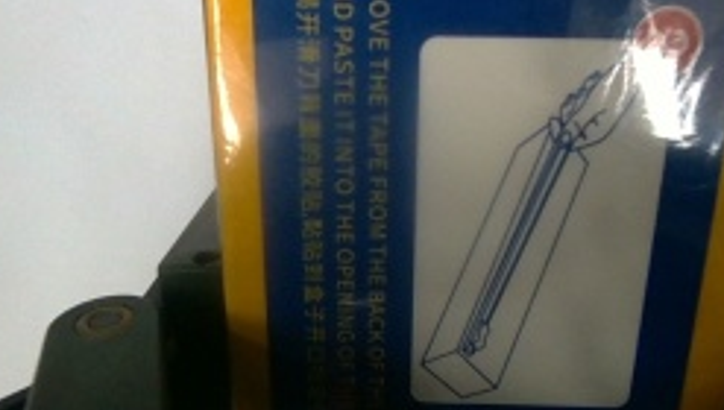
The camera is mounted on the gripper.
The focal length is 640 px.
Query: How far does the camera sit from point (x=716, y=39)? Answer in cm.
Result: 5.9 cm
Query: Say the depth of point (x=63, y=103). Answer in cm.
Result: 13.0 cm
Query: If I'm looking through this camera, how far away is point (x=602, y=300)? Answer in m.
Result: 0.068 m
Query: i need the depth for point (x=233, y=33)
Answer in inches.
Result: 2.5 in
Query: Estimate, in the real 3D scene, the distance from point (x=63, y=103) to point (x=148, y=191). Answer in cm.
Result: 2.4 cm
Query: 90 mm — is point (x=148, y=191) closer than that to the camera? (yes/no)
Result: no
